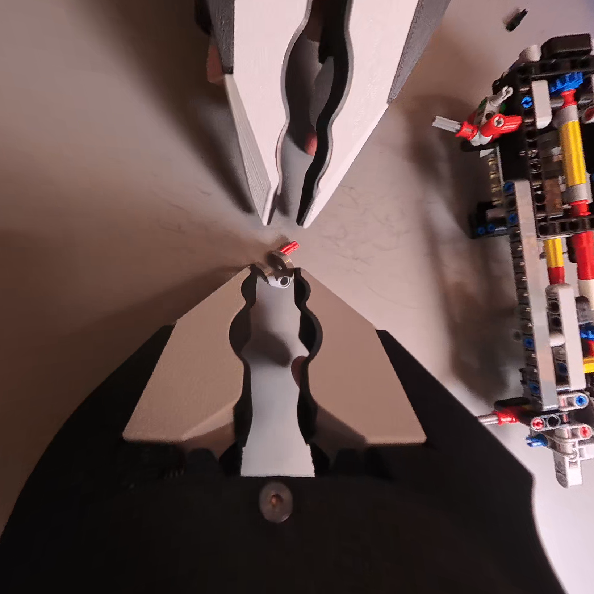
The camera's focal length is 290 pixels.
distance from point <442, 308> to point <577, 44>? Measure in m. Leave out the unit.
Answer:
0.144
Point <329, 97> further away than point <388, 453>? True or false?
Answer:
true
Point <380, 442> further away than point <246, 87>? True or false?
Answer:
false
So how far is point <388, 453> from point <144, 23>? Measure in m. Leave out the unit.
Answer:
0.226
I'd like to know the distance between point <246, 87> and point <329, 97>. Measure in m. Leave out the unit.
Answer:
0.042
How far back from the lens is point <144, 23>? Measure in m. Leave out the unit.
Answer:
0.152
